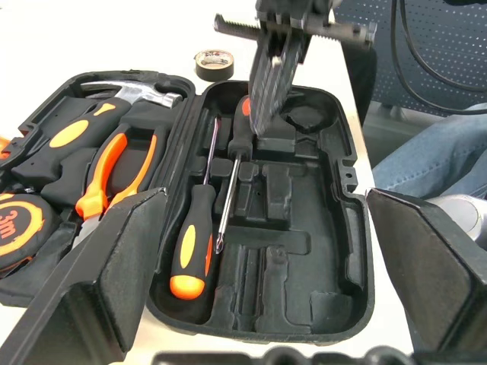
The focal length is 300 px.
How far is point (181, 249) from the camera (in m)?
0.20
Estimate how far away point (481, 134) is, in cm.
81.5
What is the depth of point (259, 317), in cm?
17.3
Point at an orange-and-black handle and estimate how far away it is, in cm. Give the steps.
Position in the image: (191, 252)
Endpoints: (177, 239), (212, 244)
Size in pixels = sqrt((212 - 177)^2 + (244 - 239)^2) = 35 px
True size ≈ 2.3 cm
Depth = focal length * true size / size in pixels = 300 * 2.3 / 35 = 19.7 cm
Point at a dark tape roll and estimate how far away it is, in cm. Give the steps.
Position in the image: (214, 62)
Endpoints: (195, 65), (233, 65)
Size in pixels = 233 - 195 = 38 px
True size ≈ 4.7 cm
Depth = focal length * true size / size in pixels = 300 * 4.7 / 38 = 37.1 cm
